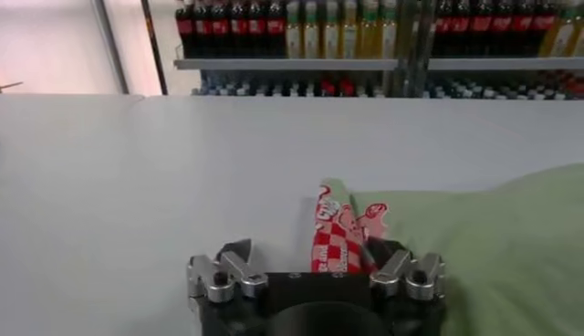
closer one? the point at <484, 142> / the point at <440, 194>
point at <440, 194>
Estimate the distance between the camera and the point at <460, 173>. Use cm. Leave out the unit.
32.2
Of the point at <121, 297> and the point at <379, 236>, which sits deeper in the scene?
point at <379, 236>
Depth estimate for the point at <72, 299>, please. Use cm. Leave out the unit.
20.1
Need depth of the point at <505, 125> from the camera. Use cm. Leave out the unit.
42.3
